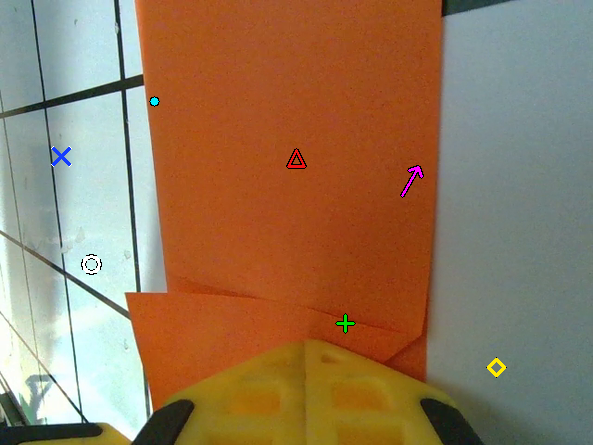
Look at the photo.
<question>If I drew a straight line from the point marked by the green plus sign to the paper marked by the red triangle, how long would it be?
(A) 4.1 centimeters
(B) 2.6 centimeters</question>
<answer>A</answer>
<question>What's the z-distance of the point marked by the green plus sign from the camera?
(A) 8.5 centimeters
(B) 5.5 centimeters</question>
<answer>A</answer>
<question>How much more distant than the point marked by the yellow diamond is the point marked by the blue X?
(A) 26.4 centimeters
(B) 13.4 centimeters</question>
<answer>B</answer>
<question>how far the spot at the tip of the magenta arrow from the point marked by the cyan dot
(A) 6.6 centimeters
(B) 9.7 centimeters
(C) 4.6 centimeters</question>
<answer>B</answer>
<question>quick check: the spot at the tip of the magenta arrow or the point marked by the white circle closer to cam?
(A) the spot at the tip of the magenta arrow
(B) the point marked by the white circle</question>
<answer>A</answer>
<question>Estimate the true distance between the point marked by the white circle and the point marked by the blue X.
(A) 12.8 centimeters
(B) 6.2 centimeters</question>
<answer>B</answer>
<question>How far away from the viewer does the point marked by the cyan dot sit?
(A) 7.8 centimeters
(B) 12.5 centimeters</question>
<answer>B</answer>
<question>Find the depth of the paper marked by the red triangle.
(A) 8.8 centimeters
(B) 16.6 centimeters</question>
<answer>A</answer>
